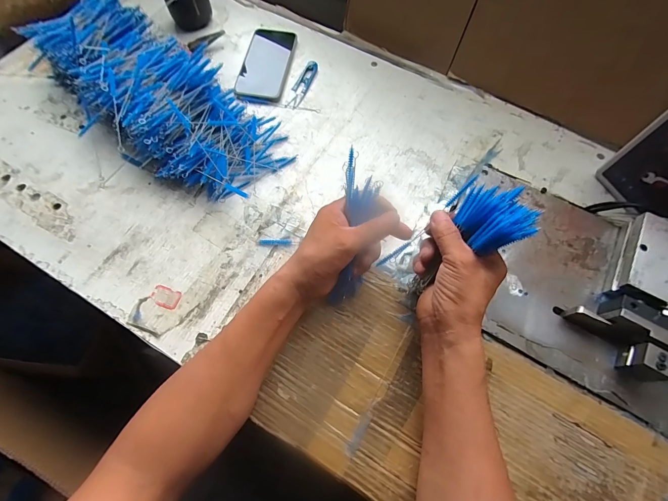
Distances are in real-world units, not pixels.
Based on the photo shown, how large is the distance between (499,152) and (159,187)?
514 mm

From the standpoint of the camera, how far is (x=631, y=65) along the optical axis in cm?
45.2

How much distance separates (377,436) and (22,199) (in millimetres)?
568

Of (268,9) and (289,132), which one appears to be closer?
(289,132)

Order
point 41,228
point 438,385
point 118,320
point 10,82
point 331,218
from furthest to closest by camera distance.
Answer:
point 10,82 > point 41,228 > point 118,320 > point 331,218 > point 438,385

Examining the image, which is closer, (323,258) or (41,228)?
(323,258)

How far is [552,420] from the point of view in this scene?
0.355 m

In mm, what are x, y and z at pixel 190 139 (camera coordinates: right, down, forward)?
(-191, -148, 437)

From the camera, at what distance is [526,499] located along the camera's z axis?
329 millimetres

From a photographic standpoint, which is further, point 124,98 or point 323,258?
point 124,98

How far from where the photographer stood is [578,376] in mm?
368

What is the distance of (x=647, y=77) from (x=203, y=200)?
633 mm

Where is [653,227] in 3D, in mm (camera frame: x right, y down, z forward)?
(389, -29, 399)

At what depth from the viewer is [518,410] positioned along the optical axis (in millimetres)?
359

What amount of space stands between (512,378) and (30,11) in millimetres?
1027

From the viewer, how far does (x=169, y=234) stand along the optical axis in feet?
1.457

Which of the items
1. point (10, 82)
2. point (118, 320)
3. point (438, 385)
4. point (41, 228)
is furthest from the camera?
point (10, 82)

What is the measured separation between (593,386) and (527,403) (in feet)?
0.254

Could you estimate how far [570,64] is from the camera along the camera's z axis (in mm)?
494

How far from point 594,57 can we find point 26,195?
840 millimetres

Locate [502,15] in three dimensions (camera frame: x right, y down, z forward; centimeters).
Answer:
(25.8, -36.0, 50.3)

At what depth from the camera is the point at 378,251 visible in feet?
1.204

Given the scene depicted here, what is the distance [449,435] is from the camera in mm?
292
